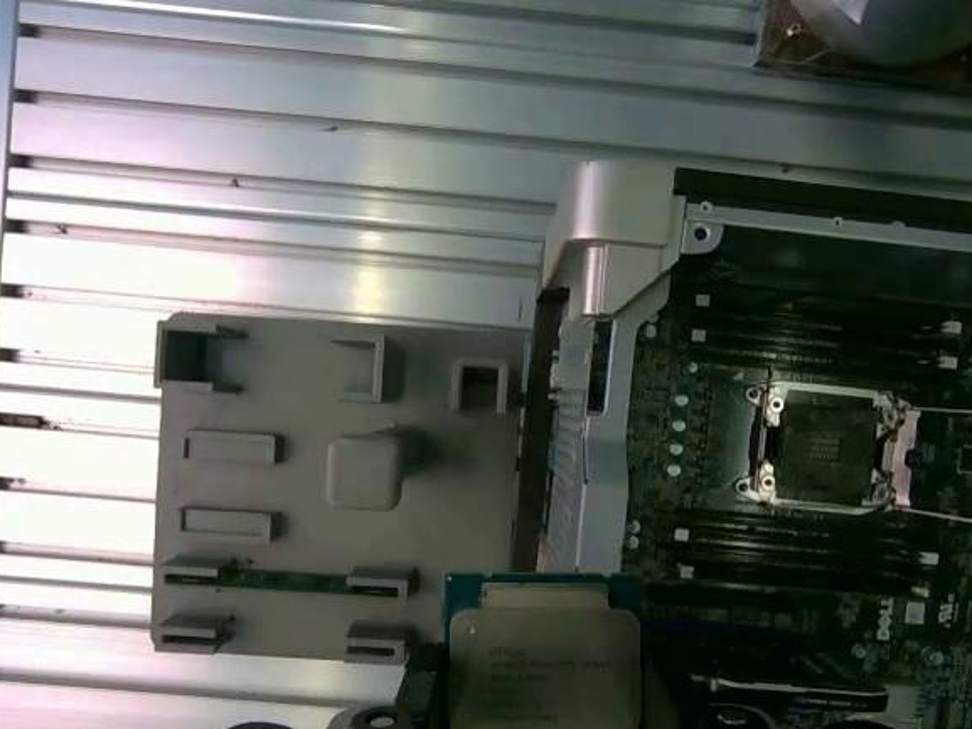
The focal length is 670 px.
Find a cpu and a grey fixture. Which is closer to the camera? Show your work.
Cpu: pixel (543, 682), depth ≈ 14.8 cm
Grey fixture: pixel (288, 489), depth ≈ 40.4 cm
Comparison: 14.8 < 40.4
Answer: cpu
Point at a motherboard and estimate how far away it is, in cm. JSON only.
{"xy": [843, 574], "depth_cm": 40.2}
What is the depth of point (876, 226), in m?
0.248
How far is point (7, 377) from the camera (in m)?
0.406
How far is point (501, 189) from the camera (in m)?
0.409
